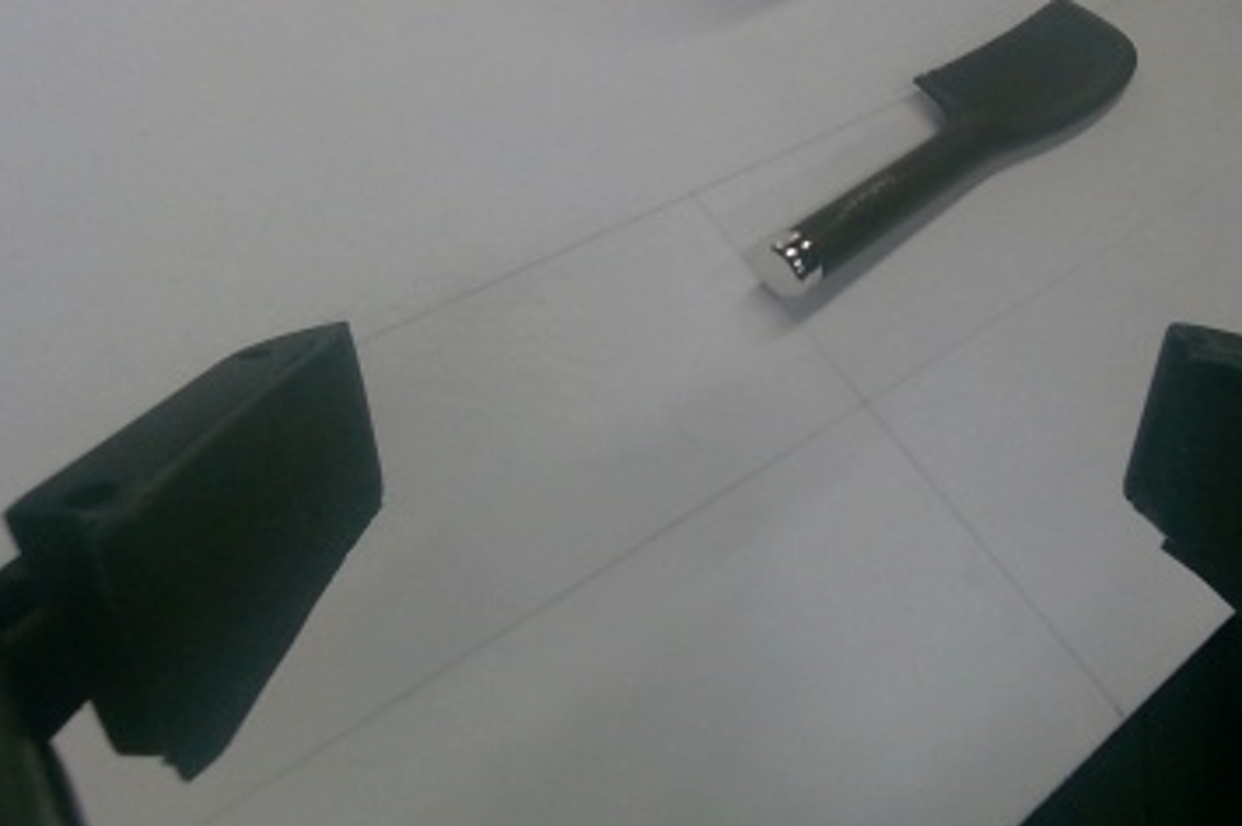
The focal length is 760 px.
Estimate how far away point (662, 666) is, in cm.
18.8
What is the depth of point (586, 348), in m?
0.225
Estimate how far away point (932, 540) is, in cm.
21.2
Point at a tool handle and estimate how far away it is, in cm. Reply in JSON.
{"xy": [830, 236], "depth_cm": 23.1}
